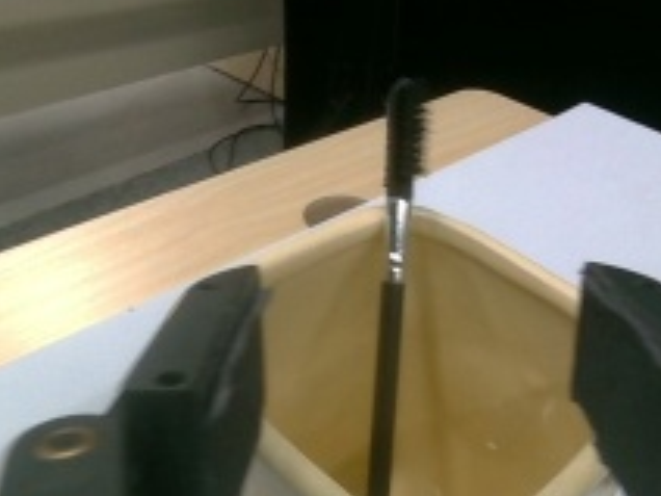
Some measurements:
Tell me the distance between the camera and the thin brush. Answer in centimetres. 15.5
How far apart are the surface at column 550, row 419 and the surface at column 148, row 450 in real space, point to point in centimetres? 12.0
I'd like to know the distance between the surface at column 163, row 460 and the surface at column 91, row 185. Answer in centimetres. 164.6
